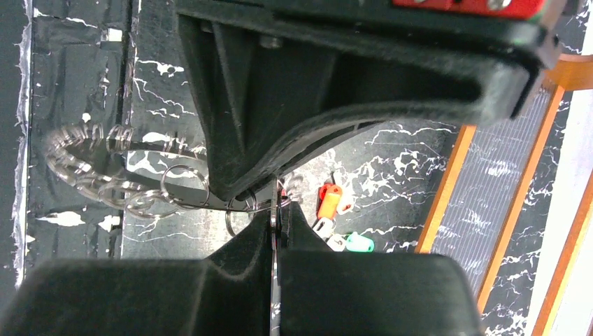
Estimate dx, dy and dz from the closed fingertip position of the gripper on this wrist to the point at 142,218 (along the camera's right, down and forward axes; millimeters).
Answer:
(-137, 27, 133)

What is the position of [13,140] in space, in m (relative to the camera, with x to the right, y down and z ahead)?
(-0.225, -0.024, 0.239)

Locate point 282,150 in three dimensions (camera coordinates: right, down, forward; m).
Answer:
(-0.004, -0.006, 0.094)

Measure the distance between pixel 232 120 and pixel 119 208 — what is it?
0.699 ft

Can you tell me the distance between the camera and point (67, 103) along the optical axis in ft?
0.82

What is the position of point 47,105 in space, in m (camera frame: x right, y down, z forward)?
(-0.204, -0.054, 0.245)

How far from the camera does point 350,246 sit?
1.243 ft

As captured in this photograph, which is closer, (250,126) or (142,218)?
(250,126)

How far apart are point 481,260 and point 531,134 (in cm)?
22.7

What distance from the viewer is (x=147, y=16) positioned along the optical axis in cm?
26.5

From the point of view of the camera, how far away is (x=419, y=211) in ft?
1.41

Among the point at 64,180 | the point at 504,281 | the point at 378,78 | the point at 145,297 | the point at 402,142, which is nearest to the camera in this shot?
the point at 145,297

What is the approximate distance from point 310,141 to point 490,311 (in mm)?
607

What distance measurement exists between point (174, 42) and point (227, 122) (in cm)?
20.6

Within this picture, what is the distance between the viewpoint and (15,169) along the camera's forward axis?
0.24m

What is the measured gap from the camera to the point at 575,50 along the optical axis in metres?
0.53

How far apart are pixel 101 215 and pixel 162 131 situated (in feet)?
0.31

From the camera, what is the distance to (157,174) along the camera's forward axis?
285mm

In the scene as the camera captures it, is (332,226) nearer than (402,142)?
Yes

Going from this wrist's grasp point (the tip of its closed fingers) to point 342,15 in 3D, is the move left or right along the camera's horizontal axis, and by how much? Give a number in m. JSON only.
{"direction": "right", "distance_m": 0.016}

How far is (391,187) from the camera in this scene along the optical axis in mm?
400

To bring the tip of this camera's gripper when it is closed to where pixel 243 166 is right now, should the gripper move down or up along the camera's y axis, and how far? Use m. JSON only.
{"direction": "up", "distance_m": 0.019}

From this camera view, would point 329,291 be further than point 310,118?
No

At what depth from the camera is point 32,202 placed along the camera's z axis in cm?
25.0

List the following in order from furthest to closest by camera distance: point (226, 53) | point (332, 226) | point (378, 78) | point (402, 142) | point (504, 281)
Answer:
point (504, 281)
point (402, 142)
point (332, 226)
point (226, 53)
point (378, 78)

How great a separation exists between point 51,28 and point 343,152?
0.966 feet

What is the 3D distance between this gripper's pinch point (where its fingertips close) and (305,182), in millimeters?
200
